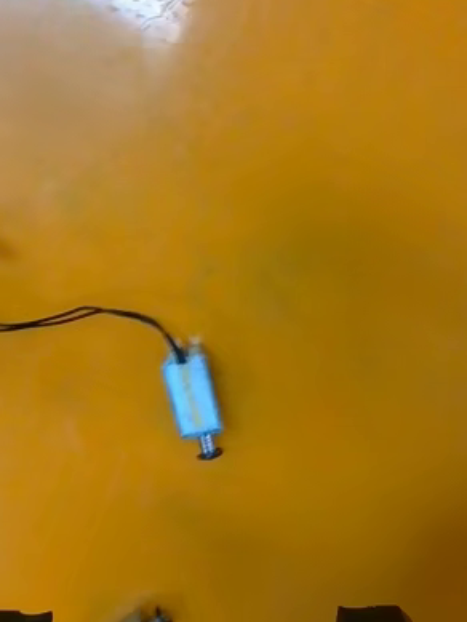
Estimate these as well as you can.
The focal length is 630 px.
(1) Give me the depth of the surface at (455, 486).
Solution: 17 centimetres
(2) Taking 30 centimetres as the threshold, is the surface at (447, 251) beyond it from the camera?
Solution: No
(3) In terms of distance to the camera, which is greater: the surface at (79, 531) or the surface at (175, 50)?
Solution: The surface at (79, 531)
